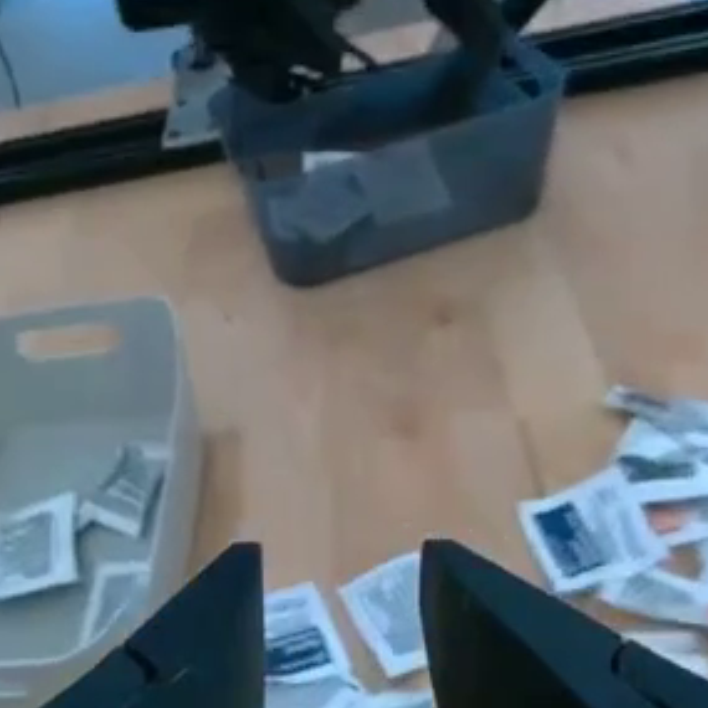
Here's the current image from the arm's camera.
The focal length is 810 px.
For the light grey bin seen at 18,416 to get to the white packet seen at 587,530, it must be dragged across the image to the right.
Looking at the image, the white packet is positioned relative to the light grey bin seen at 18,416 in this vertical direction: down.
